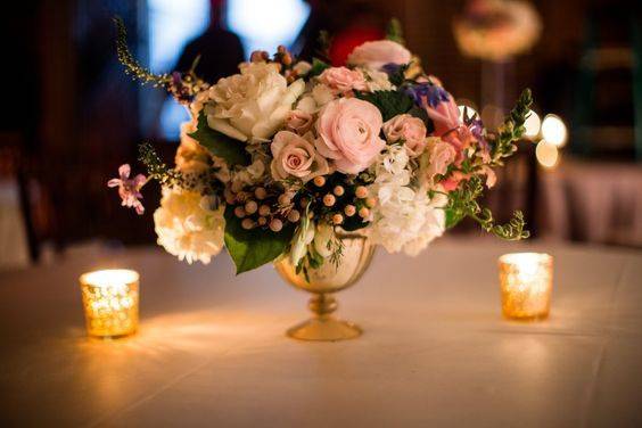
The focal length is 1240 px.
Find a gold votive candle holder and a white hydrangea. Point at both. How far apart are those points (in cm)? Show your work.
Gold votive candle holder: at (110, 302), depth ~ 150.2 cm
White hydrangea: at (403, 207), depth ~ 137.3 cm
Gap across the image ~ 36.3 cm
Depth gap = 150.2 - 137.3 = 12.9 cm
Distance = sqrt(gap across the image**2 + depth gap**2) = sqrt(36.3**2 + 12.9**2) = 38.5 cm
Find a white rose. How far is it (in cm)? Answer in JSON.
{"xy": [252, 103], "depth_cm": 134.0}
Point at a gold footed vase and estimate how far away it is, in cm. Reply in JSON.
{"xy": [327, 290], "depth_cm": 149.6}
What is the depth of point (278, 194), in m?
1.36
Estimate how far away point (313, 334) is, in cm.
150.3
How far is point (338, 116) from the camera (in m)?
1.32
